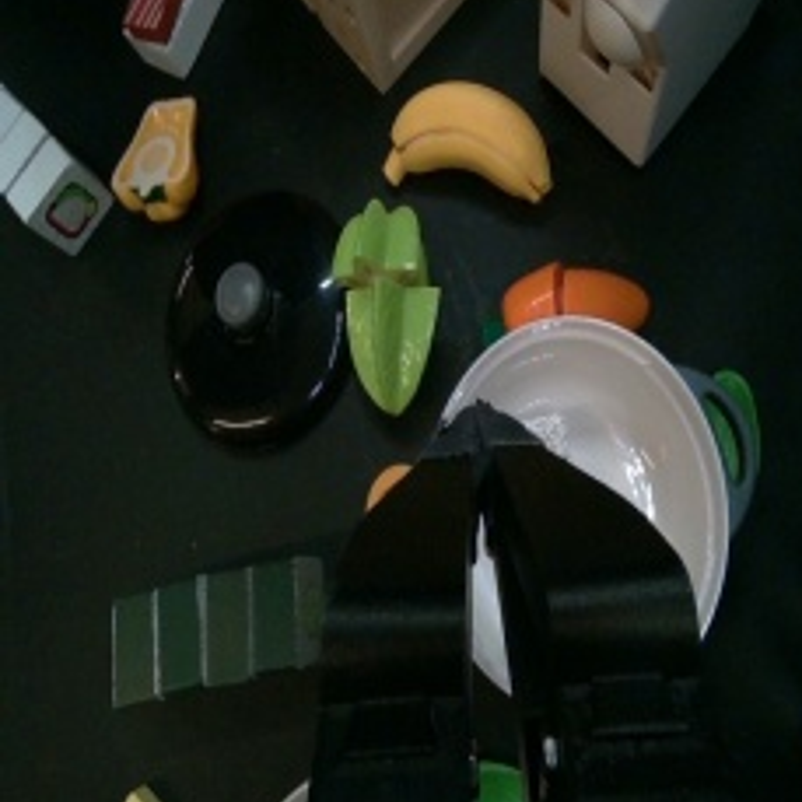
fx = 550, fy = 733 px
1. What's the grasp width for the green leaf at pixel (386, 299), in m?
0.045 meters
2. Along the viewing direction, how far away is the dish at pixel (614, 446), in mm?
248 millimeters
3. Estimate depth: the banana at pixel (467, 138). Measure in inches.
11.7 inches
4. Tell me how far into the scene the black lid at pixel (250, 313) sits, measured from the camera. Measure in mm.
281 millimeters
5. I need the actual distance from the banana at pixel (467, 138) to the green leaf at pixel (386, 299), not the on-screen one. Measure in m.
0.087 meters
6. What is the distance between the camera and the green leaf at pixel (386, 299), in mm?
260 millimeters
